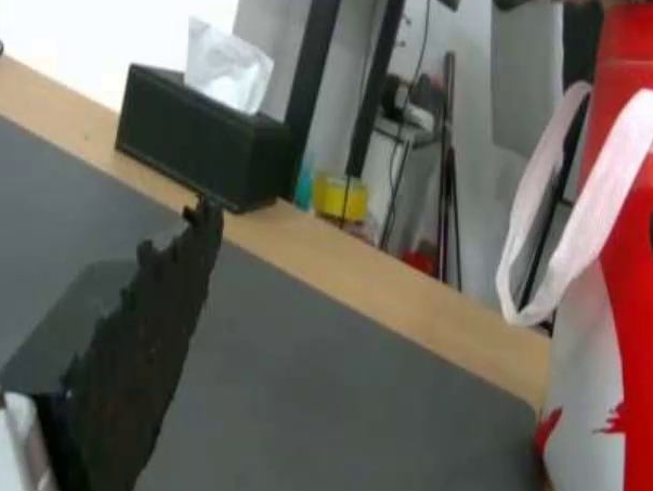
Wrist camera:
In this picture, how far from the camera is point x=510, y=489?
0.424 metres
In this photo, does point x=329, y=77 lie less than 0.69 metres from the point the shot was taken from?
no
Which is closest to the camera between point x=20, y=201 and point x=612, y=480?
point x=612, y=480
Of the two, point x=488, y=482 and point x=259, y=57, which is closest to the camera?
point x=488, y=482
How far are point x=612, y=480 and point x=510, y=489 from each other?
0.148 metres
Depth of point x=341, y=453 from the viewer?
0.398 metres
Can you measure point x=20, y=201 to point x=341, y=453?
0.378 metres
